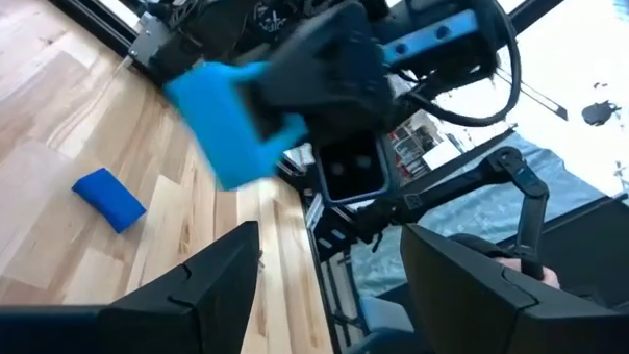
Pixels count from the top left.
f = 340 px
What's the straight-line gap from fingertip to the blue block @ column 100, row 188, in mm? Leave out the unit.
290

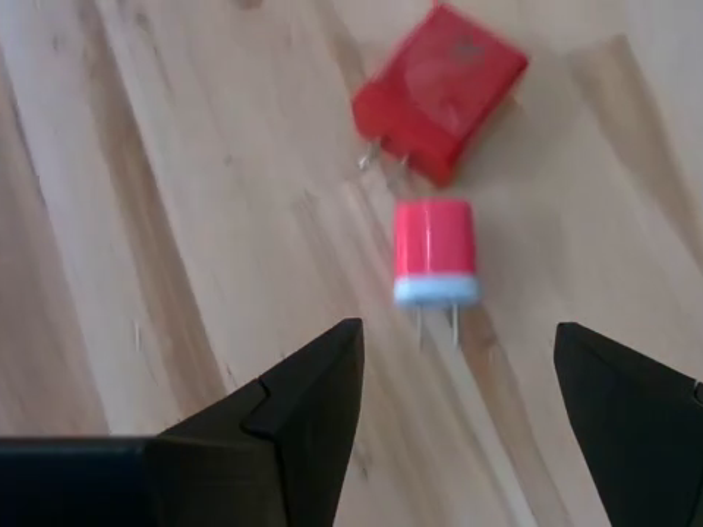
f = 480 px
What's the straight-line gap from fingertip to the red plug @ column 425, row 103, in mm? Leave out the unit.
103

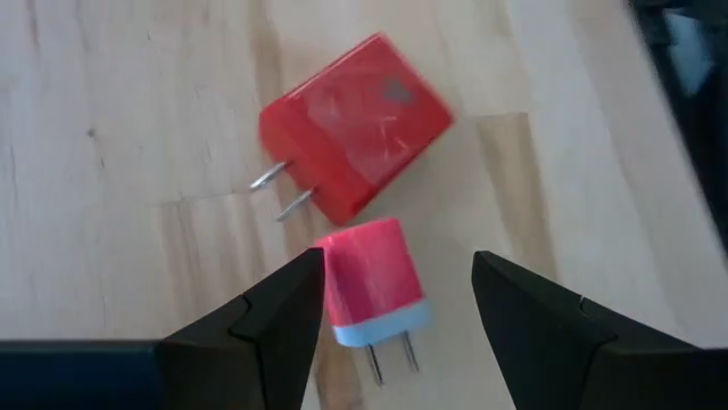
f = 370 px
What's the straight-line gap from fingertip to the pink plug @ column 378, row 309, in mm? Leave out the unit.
13

